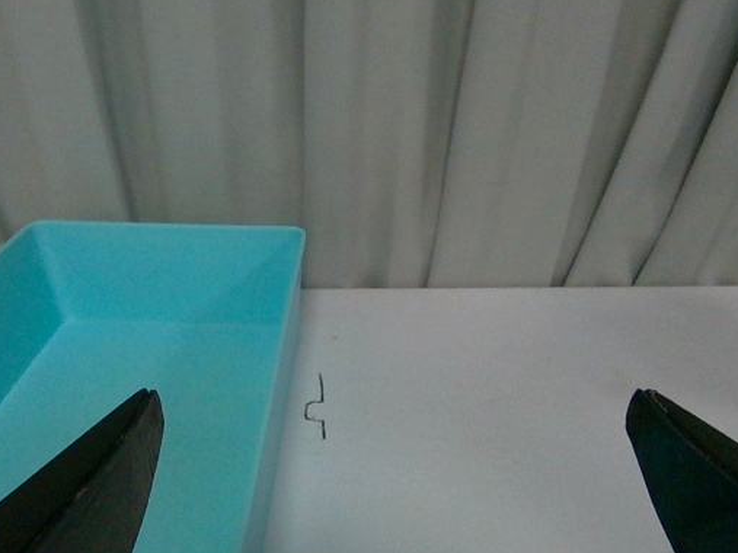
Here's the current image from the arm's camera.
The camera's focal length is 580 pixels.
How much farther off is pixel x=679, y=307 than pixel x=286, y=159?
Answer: approx. 8.4 cm
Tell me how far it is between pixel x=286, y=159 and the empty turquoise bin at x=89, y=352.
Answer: approx. 24.2 cm
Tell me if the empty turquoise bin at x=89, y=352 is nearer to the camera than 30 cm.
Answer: no
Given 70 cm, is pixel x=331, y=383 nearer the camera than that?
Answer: yes
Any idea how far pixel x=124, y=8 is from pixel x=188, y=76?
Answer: approx. 6.9 cm
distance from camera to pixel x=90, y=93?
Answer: approx. 45.9 cm
